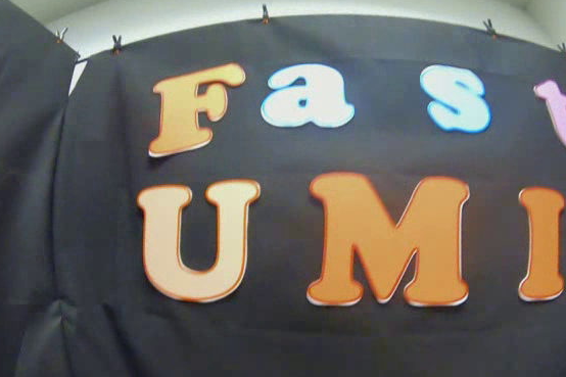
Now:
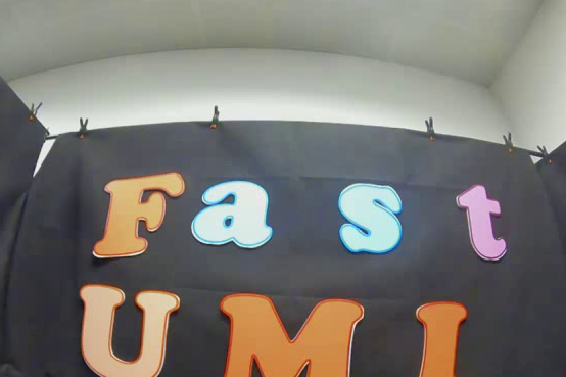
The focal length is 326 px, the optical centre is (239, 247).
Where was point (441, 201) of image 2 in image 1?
[521, 89]
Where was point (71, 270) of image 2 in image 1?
[124, 178]
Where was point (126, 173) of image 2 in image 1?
[175, 72]
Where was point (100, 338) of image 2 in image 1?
[166, 249]
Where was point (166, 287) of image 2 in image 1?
[241, 175]
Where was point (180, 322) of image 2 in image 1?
[262, 214]
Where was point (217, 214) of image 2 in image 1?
[288, 96]
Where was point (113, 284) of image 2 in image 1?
[177, 182]
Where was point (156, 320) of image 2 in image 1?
[234, 214]
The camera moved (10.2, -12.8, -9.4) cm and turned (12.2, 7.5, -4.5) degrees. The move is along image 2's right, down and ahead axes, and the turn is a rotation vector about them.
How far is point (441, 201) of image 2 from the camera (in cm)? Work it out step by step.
Match in image 1: (521, 89)
Lens distortion: too large to triangulate
Depth ≈ 72.4 cm
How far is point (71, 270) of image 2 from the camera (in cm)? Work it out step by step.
Match in image 1: (124, 178)
Lens distortion: too large to triangulate
Depth ≈ 84.1 cm
